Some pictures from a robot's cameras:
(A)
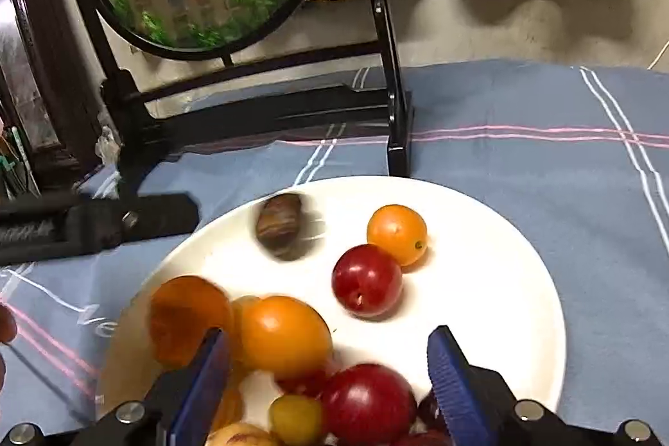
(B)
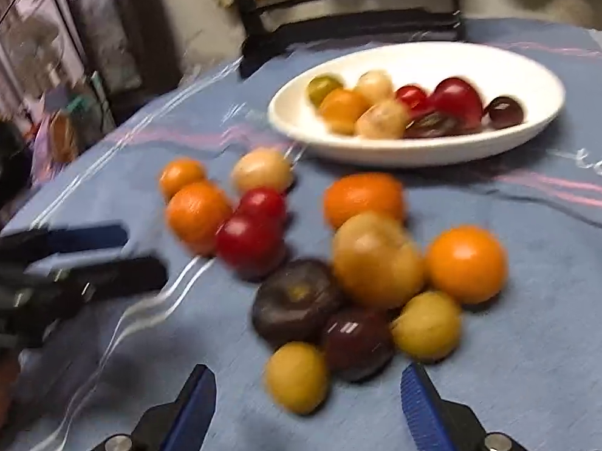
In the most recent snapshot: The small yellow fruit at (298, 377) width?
approx. 27 millimetres

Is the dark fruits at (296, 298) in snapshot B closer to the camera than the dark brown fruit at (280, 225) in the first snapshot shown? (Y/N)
Y

